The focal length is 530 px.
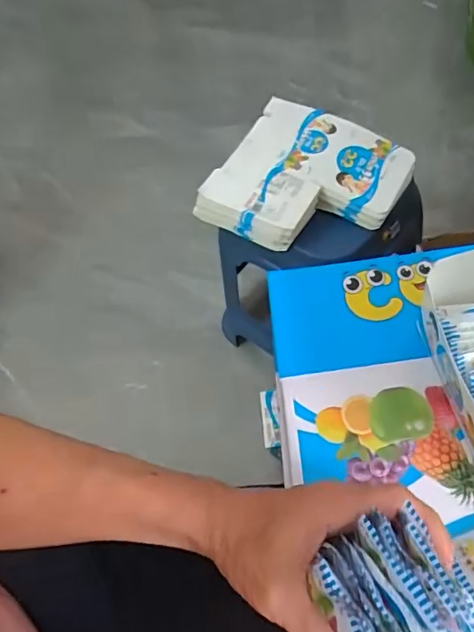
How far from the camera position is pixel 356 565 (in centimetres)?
28.0

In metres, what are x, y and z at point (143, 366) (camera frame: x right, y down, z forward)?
(-0.209, 0.115, 1.240)

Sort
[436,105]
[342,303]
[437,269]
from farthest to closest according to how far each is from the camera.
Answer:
[436,105] > [342,303] > [437,269]

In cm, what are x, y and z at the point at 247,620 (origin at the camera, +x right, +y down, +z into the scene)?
(1.0, 25.0, 43.6)

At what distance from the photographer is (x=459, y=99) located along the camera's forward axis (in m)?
1.685

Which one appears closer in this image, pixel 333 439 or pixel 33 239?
pixel 333 439

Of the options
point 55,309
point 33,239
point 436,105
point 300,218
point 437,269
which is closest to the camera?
point 437,269

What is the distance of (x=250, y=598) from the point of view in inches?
12.11

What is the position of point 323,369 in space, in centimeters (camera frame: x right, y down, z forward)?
(7.4, 4.5, 43.9)

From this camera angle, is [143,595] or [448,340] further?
[143,595]

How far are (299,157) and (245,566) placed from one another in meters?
0.646

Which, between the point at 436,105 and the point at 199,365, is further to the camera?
the point at 436,105

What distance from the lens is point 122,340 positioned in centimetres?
126.1

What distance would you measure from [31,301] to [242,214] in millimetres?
836

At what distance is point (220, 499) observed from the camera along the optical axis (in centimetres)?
34.8

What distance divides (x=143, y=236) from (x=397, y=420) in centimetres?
106.1

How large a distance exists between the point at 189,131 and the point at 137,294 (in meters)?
0.666

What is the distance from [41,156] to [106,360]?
2.380 ft

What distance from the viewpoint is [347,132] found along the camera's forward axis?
831mm

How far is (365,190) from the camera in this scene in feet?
2.560

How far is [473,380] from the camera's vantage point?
13.86 inches

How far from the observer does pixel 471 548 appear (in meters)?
0.342
